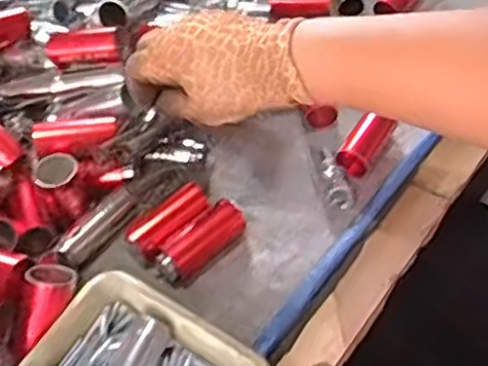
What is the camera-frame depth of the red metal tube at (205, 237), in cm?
49.0
